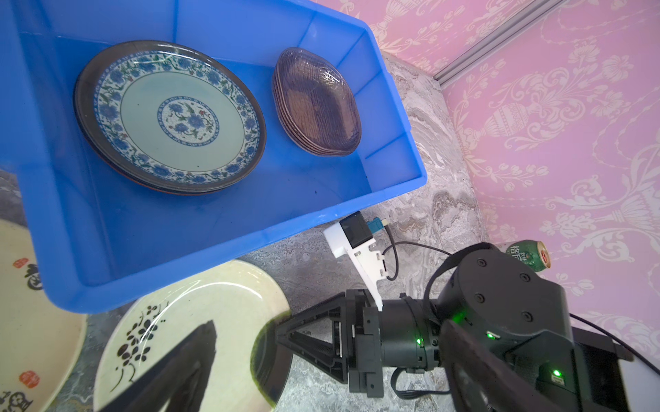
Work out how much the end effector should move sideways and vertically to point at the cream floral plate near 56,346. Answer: Shift 18.3 cm left and 6.5 cm down.
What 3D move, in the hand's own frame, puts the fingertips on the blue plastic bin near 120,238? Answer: Go 17.3 cm left, 2.5 cm down and 10.2 cm forward.
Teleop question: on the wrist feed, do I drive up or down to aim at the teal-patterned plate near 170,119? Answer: Up, in the image.
